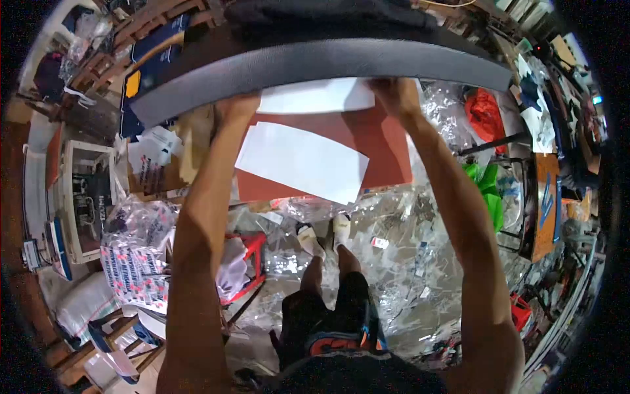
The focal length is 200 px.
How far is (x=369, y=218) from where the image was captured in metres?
1.22

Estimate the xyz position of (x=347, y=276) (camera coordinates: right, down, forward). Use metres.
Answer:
(0.155, 0.320, 0.702)

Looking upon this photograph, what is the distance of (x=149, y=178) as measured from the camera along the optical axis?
72.6 centimetres

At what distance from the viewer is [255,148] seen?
41.1 cm

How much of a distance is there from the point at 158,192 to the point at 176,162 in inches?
7.48

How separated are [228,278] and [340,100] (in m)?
0.82

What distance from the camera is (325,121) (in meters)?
0.42

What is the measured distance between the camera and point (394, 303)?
1215 mm

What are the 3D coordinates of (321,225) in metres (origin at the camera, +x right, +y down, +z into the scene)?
(0.096, 0.215, 1.273)

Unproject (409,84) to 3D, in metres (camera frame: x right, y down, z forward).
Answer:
(0.191, -0.197, 0.300)

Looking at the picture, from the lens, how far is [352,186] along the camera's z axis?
0.41m

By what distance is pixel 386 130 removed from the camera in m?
0.41

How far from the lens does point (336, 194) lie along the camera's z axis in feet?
1.34

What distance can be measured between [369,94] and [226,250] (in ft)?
2.93

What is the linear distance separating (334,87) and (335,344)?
0.60 meters

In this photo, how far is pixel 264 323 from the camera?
1277 mm
